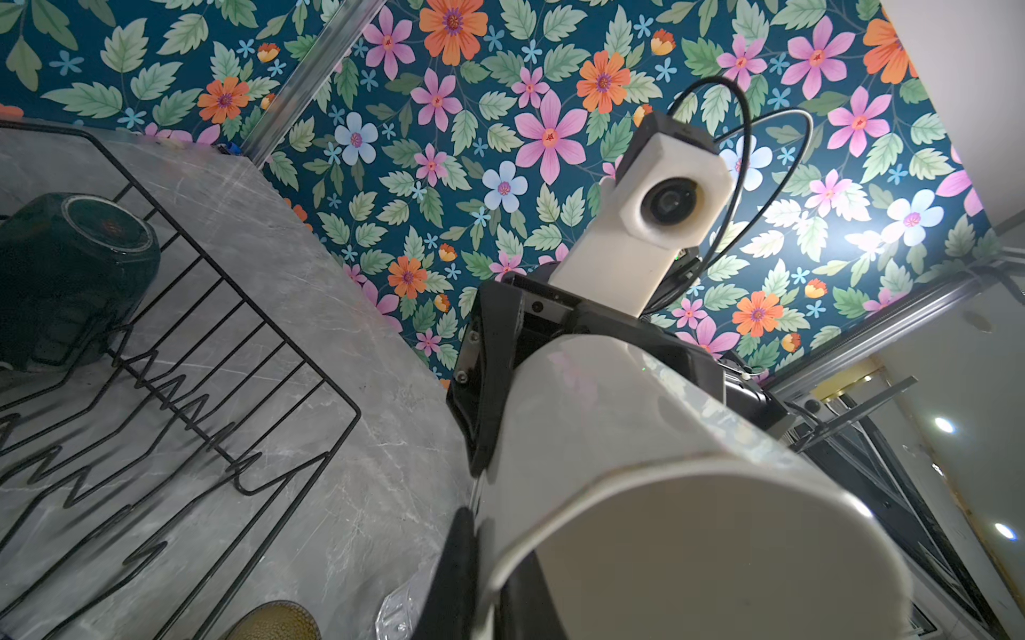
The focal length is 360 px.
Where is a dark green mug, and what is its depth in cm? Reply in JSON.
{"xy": [80, 254], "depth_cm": 23.1}
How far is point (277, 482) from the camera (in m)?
0.39
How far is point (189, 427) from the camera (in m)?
0.34
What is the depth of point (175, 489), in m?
0.31
